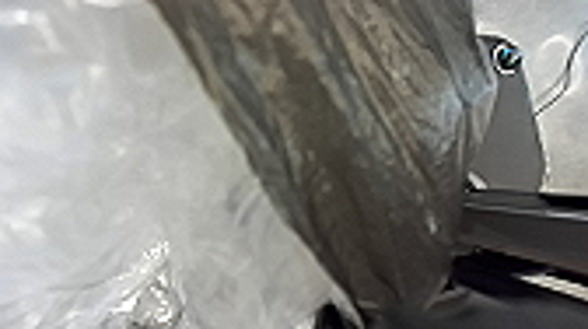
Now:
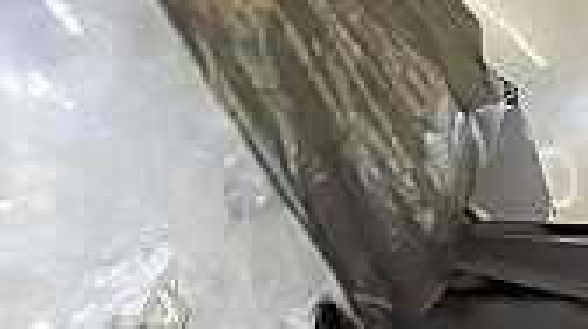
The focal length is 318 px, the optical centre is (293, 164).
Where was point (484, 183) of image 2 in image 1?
[477, 151]
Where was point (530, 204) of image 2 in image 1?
[521, 170]
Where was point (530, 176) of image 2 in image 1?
[523, 142]
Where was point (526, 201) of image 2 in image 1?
[518, 167]
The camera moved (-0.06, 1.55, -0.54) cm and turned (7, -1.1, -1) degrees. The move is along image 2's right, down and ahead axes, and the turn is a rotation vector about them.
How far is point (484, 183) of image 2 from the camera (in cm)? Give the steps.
Match in image 1: (477, 151)
Lens distortion: small
Without the rotation = (477, 151) rotated by (-7, 1.1, 1) degrees = (486, 193)
Shift in y = 193 - 183 = 10 px
Pixels from centre = 193 - 164 = 29 px
Depth = (focal length * move down - pixels from centre * move ahead) / shift = (318 * 1.55 - 29 * (-0.54)) / 10 = (492.9 - (-15.66)) / 10 = 508.56 / 10 = 50.9 cm
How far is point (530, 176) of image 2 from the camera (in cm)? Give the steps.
Match in image 1: (523, 142)
Lens distortion: small
Without the rotation = (523, 142) rotated by (-7, 1.1, 1) degrees = (532, 185)
Shift in y = 185 - 176 = 9 px, too small to triangulate
Estimated depth ~ 55.0 cm
